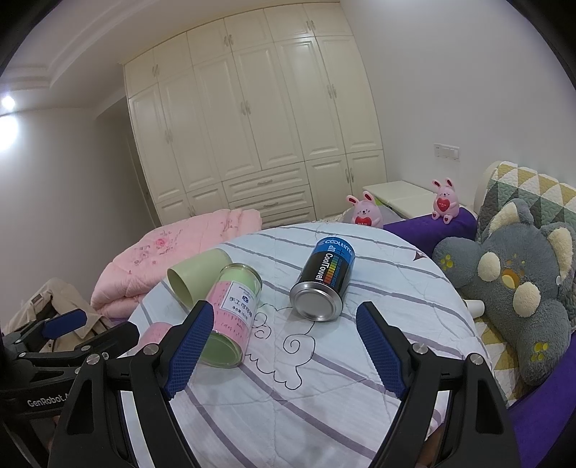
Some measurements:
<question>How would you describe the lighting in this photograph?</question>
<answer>The scene is evenly and brightly lit, with a bright glare at the upper left edge.</answer>
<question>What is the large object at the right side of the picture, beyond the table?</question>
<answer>It is a large grey plush toy with cream-coloured paws.</answer>
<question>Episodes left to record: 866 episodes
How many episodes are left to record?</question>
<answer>866 episodes</answer>
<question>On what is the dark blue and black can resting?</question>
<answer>The can is resting on the white table with line drawings on its surface.</answer>
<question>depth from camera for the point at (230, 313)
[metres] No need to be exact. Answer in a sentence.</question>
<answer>Judging by eye, the point at (230, 313) is 0.2 m from the camera.</answer>
